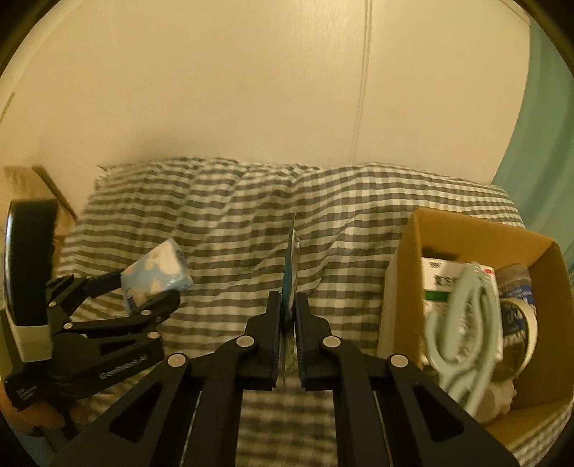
| distance from camera to the medicine carton @ <440, 284> (cm) | 12 |
| distance from camera to the pale wall @ <251, 79> (cm) | 25 |
| distance from camera to the grey-and-white checked cloth @ <230, 230> (cm) | 27 |
| distance from camera to the surface at <226, 292> (cm) | 24 |
